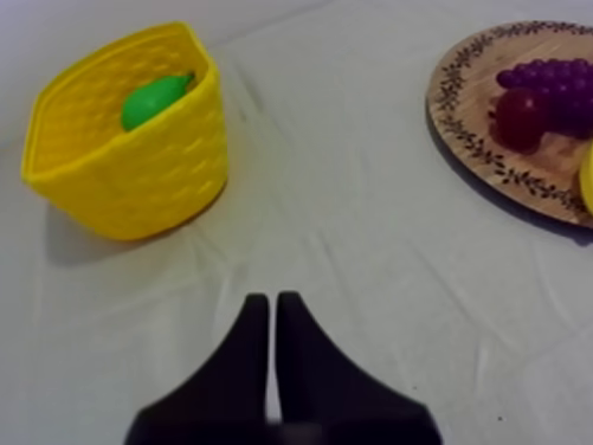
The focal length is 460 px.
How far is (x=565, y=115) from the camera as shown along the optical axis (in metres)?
0.36

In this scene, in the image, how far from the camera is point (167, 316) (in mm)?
360

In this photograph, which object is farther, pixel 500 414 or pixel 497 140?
pixel 497 140

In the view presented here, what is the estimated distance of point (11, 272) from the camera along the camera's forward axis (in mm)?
446

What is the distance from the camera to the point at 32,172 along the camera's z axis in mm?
349

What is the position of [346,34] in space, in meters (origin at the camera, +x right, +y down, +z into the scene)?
(0.069, -0.252, 0.579)

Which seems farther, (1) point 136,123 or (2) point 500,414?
(1) point 136,123

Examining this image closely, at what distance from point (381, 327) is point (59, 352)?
0.28m

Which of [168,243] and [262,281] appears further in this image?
[168,243]

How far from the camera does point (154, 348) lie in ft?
1.12

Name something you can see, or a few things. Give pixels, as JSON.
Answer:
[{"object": "pear", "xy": [154, 103]}]

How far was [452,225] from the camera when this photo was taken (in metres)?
0.35

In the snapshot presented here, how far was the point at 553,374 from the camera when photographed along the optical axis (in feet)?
0.81

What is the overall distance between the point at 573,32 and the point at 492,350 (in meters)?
0.43

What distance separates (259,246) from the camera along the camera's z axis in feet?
1.27

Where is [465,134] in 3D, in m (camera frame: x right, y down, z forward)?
(0.155, -0.080, 0.393)

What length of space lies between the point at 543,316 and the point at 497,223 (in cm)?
8.8

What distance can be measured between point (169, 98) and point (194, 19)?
220mm
